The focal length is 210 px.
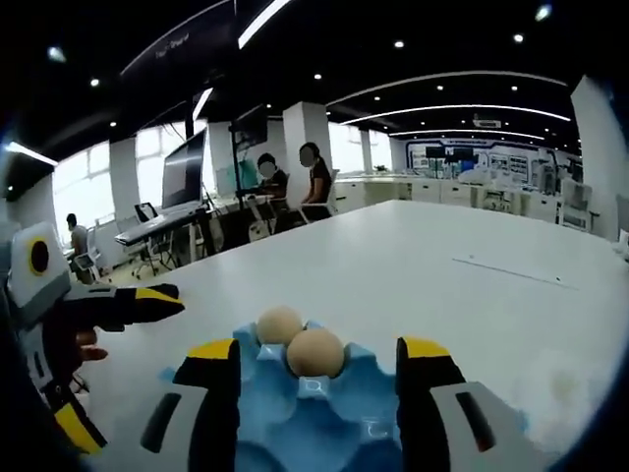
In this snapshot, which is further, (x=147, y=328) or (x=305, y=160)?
(x=305, y=160)

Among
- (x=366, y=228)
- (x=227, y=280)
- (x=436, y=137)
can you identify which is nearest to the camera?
(x=227, y=280)

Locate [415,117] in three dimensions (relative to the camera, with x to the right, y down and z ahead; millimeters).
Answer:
(3032, -3949, 5066)

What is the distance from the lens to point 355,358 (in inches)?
5.19

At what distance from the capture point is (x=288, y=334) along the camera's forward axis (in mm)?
152

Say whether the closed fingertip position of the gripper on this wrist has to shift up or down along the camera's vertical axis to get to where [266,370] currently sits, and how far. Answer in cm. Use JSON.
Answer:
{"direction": "down", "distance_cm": 3.7}

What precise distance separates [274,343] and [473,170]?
2962 mm

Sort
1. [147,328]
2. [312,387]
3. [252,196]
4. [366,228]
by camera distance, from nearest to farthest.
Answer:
[312,387], [147,328], [366,228], [252,196]

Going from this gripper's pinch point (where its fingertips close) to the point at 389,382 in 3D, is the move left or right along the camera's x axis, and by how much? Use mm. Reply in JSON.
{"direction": "right", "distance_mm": 38}

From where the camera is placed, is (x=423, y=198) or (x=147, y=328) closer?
(x=147, y=328)

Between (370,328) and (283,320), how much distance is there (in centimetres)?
10.0

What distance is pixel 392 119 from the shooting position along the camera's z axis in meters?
5.328

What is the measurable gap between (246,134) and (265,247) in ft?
4.940

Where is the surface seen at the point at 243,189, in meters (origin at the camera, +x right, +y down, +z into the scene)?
(-0.635, -0.469, 1.648)

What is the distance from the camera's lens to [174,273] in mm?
392

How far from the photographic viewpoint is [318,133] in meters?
4.223

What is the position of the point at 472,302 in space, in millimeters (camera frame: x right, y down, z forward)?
(199, 75, 206)

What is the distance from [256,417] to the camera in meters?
0.086

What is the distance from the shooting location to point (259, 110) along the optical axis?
4.605ft

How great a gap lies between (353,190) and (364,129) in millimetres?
3724

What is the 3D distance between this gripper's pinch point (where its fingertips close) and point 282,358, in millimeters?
47

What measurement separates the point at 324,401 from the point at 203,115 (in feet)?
16.970

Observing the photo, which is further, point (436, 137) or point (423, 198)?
point (436, 137)

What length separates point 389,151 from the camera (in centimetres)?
585.3

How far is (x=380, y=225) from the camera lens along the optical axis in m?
0.588

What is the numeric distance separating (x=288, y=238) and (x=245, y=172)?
131.3 cm

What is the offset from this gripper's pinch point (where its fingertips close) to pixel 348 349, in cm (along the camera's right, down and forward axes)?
(1.2, 2.4, 1.5)
